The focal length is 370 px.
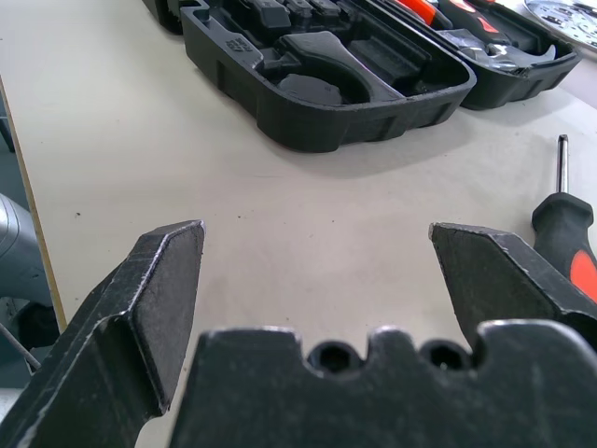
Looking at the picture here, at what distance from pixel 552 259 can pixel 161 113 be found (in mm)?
189

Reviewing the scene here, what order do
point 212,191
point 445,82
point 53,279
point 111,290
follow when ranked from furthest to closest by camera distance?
point 445,82, point 212,191, point 53,279, point 111,290

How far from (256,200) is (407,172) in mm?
87

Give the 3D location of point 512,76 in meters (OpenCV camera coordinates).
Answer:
(0.142, -0.096, 0.241)

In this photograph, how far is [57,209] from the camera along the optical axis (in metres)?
0.133

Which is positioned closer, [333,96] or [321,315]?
[321,315]

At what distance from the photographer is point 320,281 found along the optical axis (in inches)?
5.47

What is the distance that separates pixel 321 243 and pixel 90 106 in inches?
5.05

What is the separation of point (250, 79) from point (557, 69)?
9.15 inches

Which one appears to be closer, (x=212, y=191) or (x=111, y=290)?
(x=111, y=290)

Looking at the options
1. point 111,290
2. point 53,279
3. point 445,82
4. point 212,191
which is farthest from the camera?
point 445,82

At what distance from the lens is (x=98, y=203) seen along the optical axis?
139mm

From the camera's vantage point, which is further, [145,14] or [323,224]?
[145,14]

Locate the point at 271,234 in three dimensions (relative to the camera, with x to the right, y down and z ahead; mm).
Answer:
(-9, 5, 149)

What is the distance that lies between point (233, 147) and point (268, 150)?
0.056 feet

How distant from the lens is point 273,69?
19.8 cm

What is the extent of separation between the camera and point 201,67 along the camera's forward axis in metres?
0.206

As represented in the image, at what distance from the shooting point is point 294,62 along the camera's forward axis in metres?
0.204

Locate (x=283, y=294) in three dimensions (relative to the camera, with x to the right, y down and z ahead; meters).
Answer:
(-0.004, 0.026, 0.132)

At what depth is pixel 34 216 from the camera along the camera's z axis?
0.130 m

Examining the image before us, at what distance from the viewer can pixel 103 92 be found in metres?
0.184

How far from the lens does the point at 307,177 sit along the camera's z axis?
177mm

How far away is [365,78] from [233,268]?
126mm
